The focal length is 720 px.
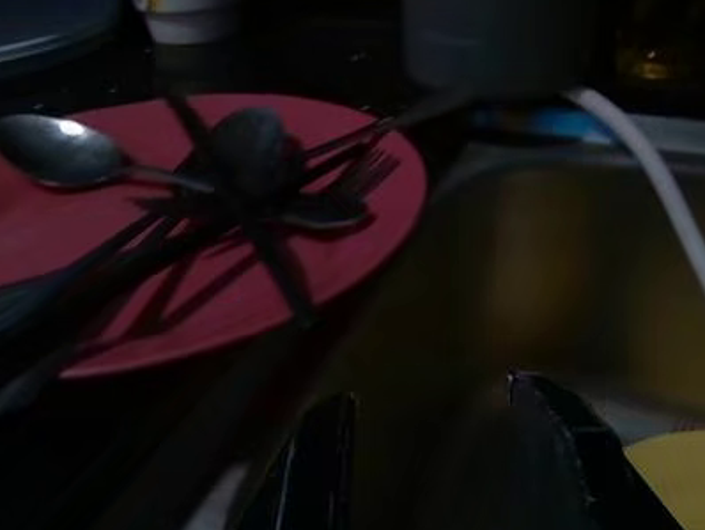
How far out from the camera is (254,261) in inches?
9.52

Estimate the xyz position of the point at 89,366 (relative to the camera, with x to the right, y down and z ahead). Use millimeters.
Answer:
(-66, 25, 177)

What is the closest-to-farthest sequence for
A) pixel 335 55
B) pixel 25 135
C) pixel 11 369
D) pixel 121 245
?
pixel 11 369
pixel 121 245
pixel 25 135
pixel 335 55

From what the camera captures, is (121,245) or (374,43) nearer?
(121,245)

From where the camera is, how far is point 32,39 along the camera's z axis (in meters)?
0.472

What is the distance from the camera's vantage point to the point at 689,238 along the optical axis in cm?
33.4

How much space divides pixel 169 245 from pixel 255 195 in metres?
0.044

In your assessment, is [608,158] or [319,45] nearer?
[608,158]

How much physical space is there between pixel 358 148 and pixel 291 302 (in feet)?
0.401

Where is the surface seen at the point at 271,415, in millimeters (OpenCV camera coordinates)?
(-25, 47, 219)

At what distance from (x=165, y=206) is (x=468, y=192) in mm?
143

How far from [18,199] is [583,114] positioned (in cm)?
28.2

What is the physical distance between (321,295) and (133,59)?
1.142ft

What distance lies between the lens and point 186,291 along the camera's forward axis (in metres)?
0.231

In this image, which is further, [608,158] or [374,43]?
[374,43]

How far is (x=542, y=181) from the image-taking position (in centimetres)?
35.1

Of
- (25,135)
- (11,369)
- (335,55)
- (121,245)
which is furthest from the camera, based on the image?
(335,55)

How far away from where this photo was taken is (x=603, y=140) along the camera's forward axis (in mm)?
359

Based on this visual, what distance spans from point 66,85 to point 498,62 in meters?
0.268

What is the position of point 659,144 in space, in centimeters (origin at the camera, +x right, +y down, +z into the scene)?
(15.3, -6.0, 34.7)

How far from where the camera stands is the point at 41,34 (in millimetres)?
475

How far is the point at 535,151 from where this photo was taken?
13.94 inches

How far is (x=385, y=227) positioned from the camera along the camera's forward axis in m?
0.245
